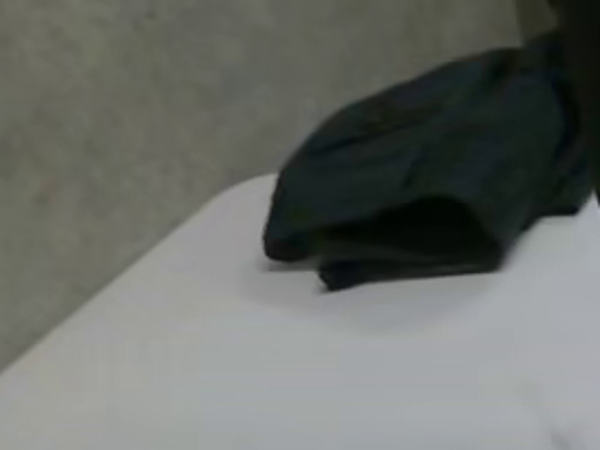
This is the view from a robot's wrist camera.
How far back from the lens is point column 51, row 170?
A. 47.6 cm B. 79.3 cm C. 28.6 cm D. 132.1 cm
B.
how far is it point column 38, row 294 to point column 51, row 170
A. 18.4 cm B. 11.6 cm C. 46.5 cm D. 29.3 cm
B.
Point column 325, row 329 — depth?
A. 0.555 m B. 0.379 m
A.
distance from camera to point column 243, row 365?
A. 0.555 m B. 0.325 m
A.
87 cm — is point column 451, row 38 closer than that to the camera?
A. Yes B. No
B.
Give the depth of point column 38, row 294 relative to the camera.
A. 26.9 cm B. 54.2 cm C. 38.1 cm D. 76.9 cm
D.
